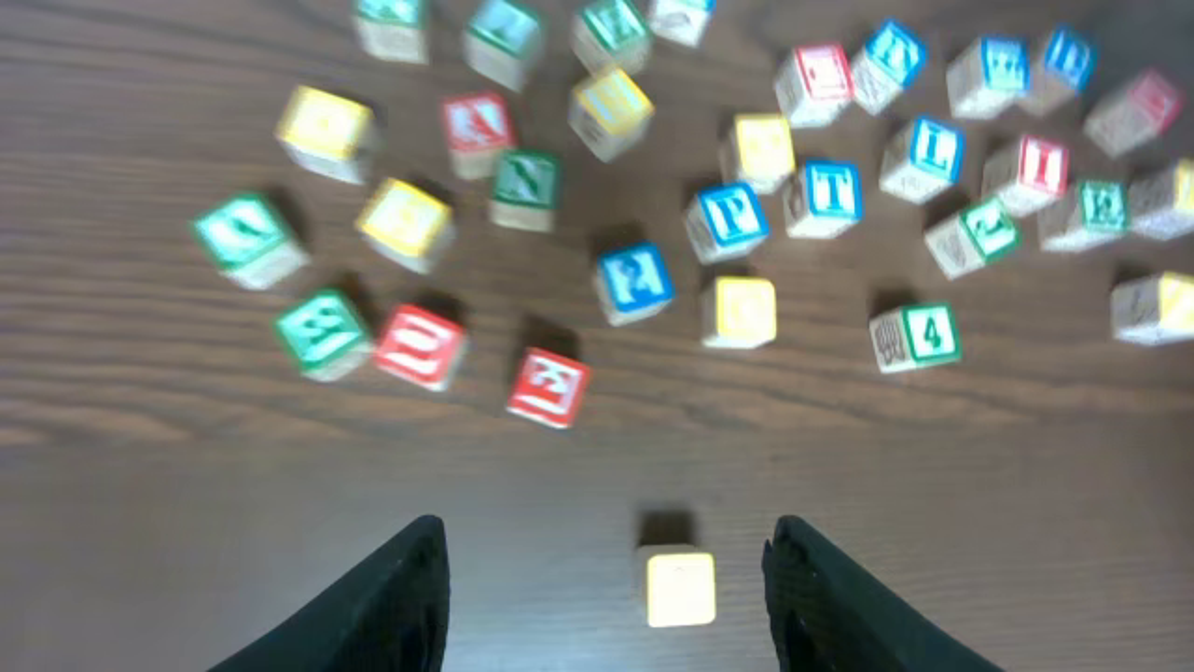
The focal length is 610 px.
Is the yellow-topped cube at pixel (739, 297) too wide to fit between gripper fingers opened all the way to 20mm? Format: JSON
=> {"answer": true}
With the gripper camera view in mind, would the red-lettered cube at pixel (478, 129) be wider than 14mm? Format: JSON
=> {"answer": true}
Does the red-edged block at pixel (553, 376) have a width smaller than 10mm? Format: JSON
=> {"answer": false}
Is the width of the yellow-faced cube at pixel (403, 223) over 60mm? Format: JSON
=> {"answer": false}
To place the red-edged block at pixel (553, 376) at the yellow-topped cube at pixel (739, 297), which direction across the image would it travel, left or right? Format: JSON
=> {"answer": "right"}
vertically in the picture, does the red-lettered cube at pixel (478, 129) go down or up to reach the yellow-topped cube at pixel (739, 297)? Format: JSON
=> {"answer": "down"}
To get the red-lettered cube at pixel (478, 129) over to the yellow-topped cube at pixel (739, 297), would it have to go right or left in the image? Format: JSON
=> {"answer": "right"}
